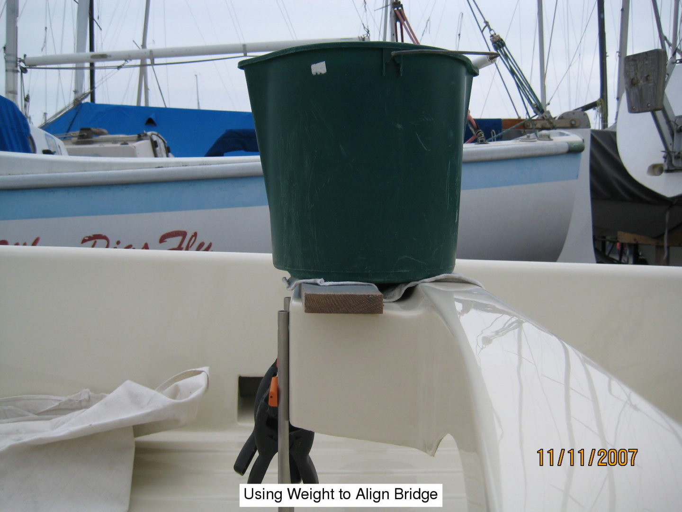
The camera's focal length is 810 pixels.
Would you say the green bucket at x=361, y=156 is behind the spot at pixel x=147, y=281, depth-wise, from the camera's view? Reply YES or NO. NO
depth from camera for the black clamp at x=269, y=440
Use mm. It's about 993 mm away.
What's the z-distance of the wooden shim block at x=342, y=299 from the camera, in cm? 89 cm.
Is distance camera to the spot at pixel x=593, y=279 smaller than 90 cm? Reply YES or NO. NO
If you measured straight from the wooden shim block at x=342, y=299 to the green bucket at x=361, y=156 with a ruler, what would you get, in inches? It's about 7 in.
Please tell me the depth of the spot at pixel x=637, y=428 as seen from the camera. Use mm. The depth is 799 mm.
